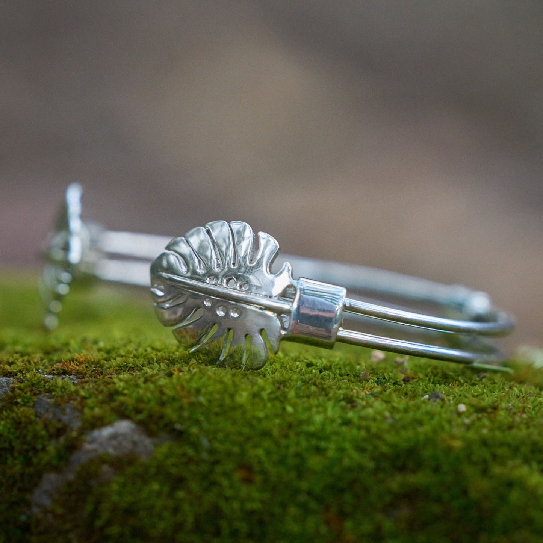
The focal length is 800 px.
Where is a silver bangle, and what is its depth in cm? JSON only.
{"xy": [269, 298], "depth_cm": 10.7}
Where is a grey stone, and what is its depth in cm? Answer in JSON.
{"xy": [90, 450], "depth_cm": 9.6}
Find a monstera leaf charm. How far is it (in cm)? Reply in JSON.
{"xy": [224, 293], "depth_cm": 10.7}
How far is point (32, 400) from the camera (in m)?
0.10
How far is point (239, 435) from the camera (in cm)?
9.4
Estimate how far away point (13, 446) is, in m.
0.10
